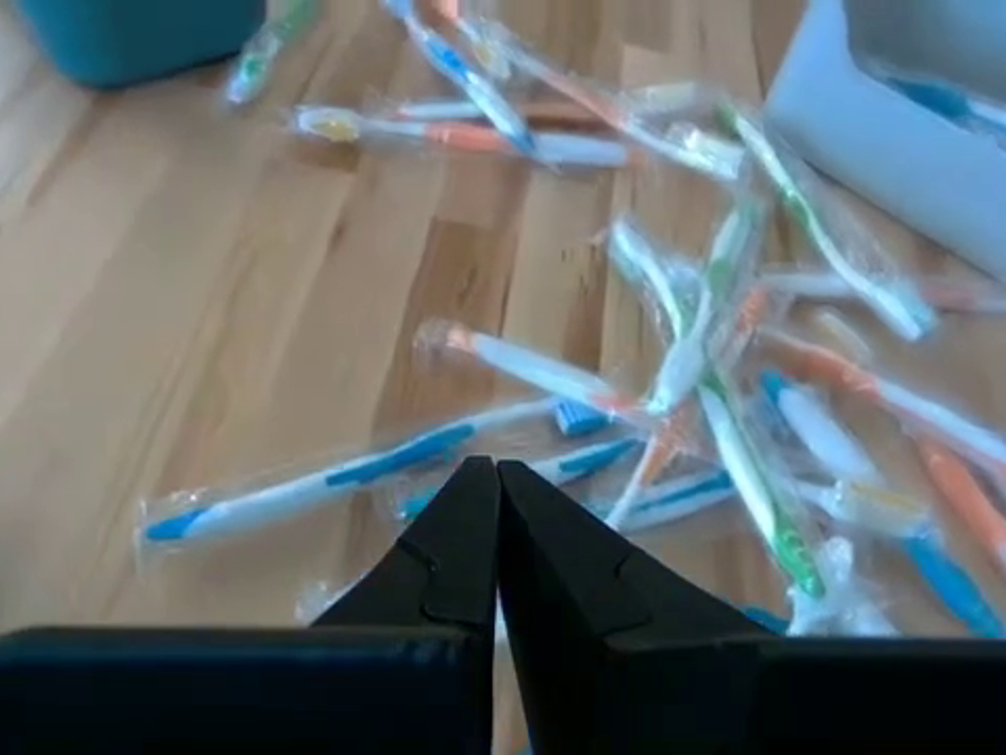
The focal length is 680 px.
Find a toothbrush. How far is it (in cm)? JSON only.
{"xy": [263, 506], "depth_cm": 23.6}
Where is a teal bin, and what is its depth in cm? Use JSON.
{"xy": [118, 42], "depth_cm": 34.1}
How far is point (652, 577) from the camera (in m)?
0.07
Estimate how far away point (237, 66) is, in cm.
38.5
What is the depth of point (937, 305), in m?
0.34
